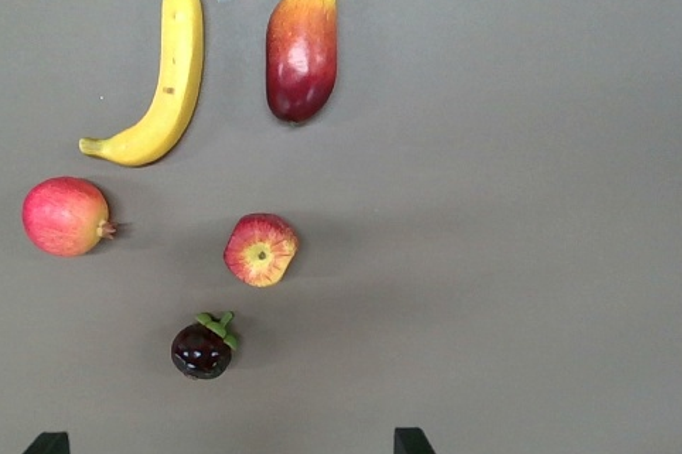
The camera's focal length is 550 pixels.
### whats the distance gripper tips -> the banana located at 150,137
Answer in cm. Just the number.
39.1

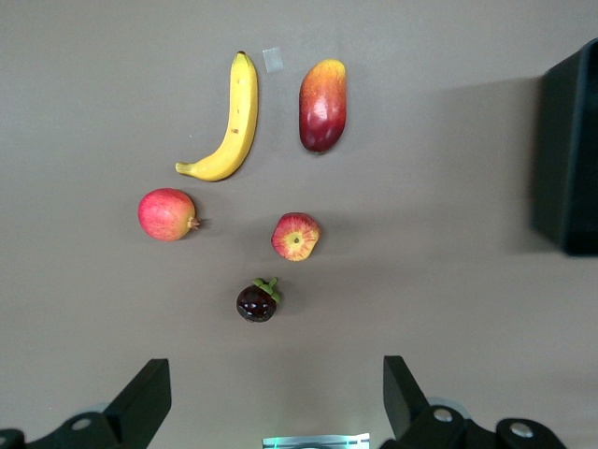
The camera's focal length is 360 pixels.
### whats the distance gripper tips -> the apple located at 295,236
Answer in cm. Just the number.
34.5

